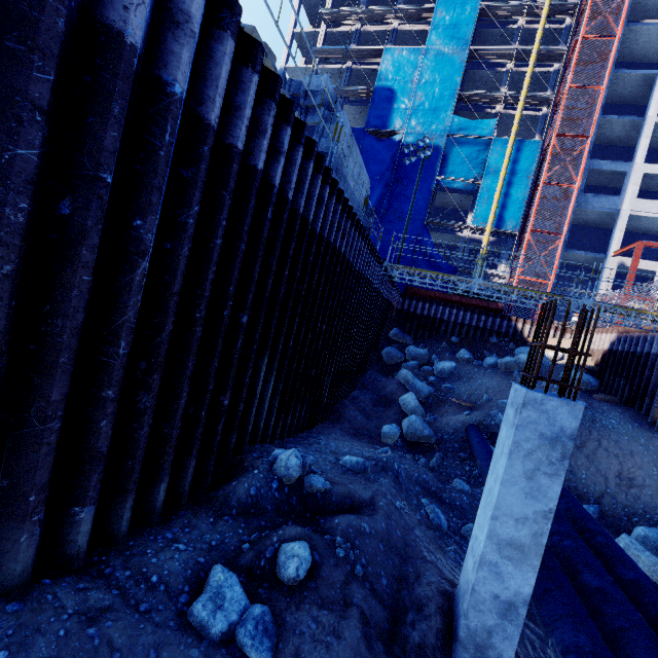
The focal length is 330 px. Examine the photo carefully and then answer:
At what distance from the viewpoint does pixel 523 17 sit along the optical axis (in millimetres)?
29188

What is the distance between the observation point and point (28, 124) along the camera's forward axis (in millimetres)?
2037

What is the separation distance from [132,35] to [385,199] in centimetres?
3204

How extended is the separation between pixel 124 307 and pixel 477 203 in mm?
32854

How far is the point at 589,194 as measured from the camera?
29.0 metres

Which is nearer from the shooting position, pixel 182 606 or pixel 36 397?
pixel 36 397

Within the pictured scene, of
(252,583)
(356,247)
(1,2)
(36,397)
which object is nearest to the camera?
(1,2)

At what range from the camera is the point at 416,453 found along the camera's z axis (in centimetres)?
1241

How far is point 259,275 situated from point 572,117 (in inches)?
1353

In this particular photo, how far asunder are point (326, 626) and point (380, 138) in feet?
126

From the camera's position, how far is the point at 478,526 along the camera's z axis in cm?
431

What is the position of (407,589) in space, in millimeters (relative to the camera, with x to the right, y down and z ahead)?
(1129, 3741, 4723)

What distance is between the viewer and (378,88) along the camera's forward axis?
32625 mm

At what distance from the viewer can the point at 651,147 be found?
31062 mm

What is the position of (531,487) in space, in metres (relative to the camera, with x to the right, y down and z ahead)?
(2.34, 1.84, 3.82)

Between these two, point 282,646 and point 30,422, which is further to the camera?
point 282,646

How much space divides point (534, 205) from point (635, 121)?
11.5 metres

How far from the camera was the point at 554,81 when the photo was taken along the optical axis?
2986 centimetres

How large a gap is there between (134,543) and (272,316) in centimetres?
362

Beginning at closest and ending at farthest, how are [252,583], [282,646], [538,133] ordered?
[282,646] < [252,583] < [538,133]

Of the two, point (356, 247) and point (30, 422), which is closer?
point (30, 422)

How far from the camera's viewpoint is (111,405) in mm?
3104

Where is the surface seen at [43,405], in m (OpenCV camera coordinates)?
(-2.22, 0.59, 2.55)
